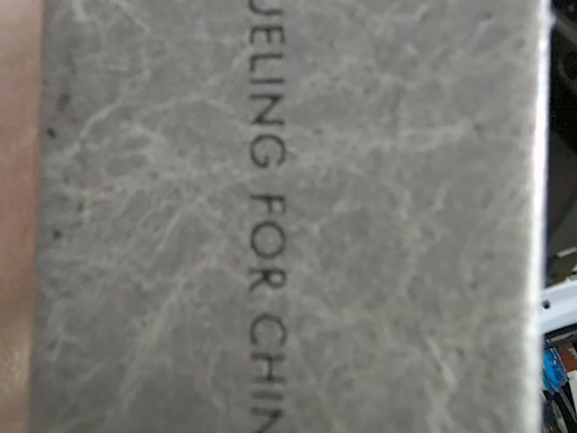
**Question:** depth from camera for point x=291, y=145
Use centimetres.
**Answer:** 6.9

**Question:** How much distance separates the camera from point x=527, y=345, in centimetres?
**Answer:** 7.3

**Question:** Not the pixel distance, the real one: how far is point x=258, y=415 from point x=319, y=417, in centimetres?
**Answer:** 0.7

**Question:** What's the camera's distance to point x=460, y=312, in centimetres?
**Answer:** 7.2

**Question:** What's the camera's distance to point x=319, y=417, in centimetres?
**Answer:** 7.3

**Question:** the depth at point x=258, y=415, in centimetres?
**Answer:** 7.4

